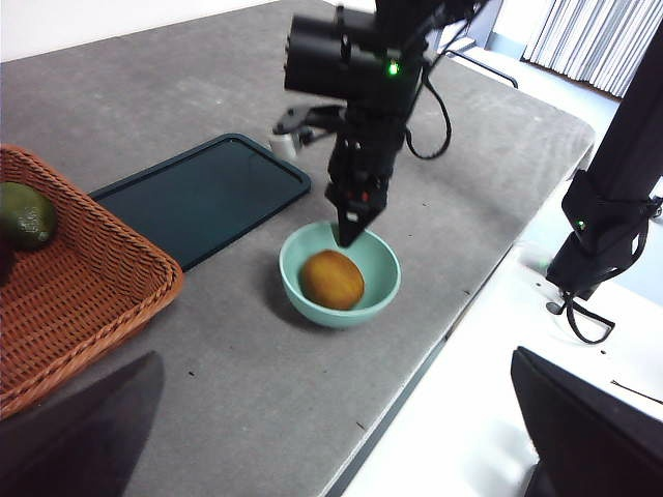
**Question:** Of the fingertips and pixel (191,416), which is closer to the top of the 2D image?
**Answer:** the fingertips

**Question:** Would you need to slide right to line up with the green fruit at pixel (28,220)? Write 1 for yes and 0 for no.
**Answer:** 0

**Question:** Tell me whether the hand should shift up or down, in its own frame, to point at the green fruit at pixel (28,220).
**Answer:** down

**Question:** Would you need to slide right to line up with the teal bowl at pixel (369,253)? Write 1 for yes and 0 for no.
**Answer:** 1

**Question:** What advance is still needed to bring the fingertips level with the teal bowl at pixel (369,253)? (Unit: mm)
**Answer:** 370 millimetres

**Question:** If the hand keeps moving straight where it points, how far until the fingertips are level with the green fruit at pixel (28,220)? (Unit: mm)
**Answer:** 326 millimetres

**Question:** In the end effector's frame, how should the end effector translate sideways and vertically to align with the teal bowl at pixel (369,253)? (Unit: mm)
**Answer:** right 31 millimetres / down 111 millimetres

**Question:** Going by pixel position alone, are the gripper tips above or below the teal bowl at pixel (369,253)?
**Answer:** below

